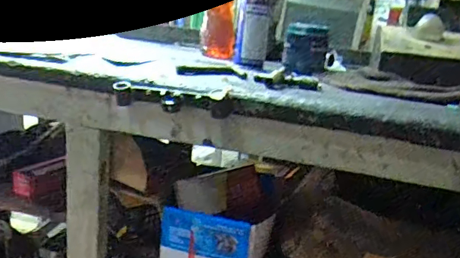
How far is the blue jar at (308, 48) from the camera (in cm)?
100.8
